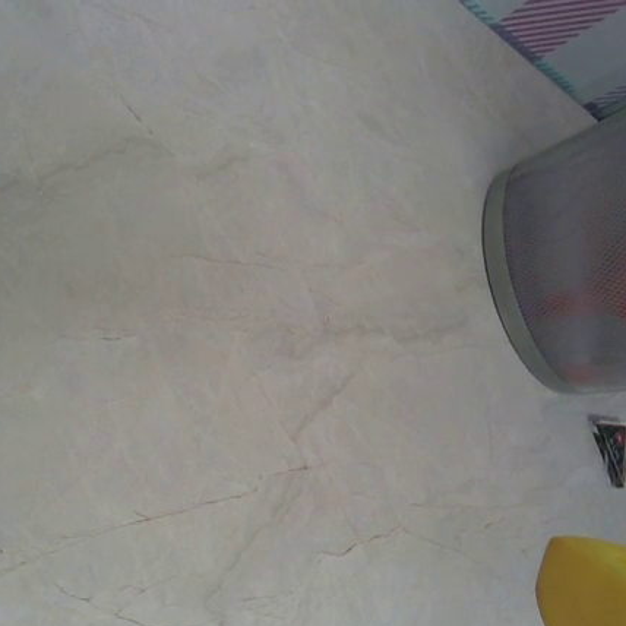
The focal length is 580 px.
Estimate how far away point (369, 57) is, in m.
0.415
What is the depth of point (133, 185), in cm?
27.5
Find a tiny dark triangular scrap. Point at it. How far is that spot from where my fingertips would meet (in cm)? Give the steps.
Where the fingertips would meet: pixel (249, 570), depth ≈ 9.3 cm
Tiny dark triangular scrap: pixel (612, 432), depth ≈ 53.2 cm
Ahead = object depth - fingertip depth = 53.2 - 9.3 = 43.9 cm
Right of the fingertips ≈ 34.3 cm
Down from the fingertips ≈ 3.9 cm
Distance = √(ahead² + right² + down²) = √(43.9² + 34.3² + 3.9²) = 55.8 cm
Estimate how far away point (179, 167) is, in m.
0.293
